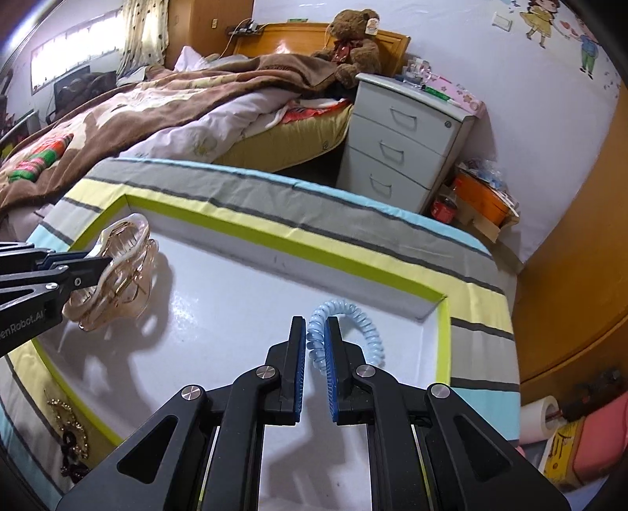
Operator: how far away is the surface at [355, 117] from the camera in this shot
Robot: 0.765 m.
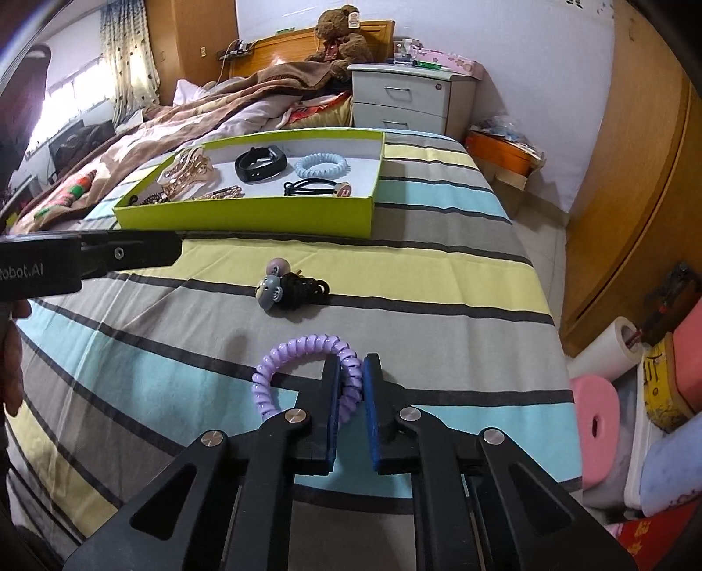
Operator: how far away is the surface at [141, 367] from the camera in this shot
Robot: 0.125 m.
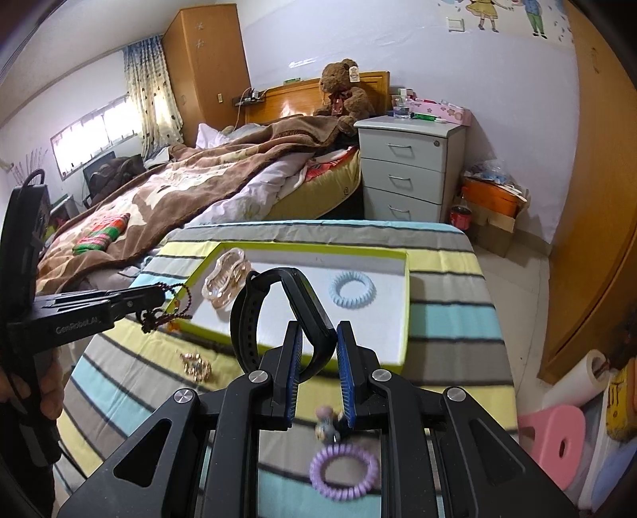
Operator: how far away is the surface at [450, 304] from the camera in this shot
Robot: 0.253 m.
